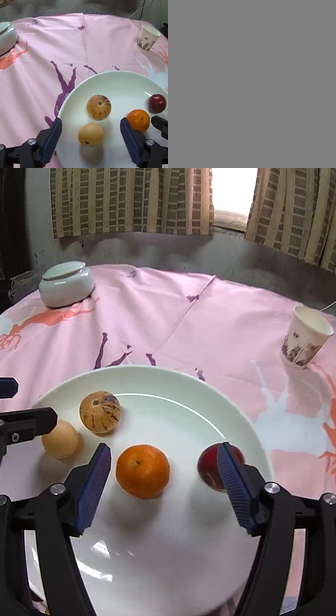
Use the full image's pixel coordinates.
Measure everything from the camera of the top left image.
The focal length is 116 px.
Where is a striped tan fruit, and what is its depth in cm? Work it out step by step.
Location: (98, 107)
Opposite edges: (89, 98), (107, 116)
Apparent size = √((107 - 89)² + (116 - 98)²) = 25 px
True size ≈ 4.1 cm
Distance from the camera = focal length × true size / apparent size = 116 × 4.1 / 25 = 19.0 cm
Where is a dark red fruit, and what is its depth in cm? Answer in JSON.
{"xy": [157, 103], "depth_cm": 20.0}
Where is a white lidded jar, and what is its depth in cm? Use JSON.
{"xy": [0, 41], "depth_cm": 25.0}
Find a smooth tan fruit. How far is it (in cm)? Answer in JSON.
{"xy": [90, 134], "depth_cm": 15.4}
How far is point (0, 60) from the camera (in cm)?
27.3
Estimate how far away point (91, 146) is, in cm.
17.4
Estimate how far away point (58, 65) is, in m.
0.271
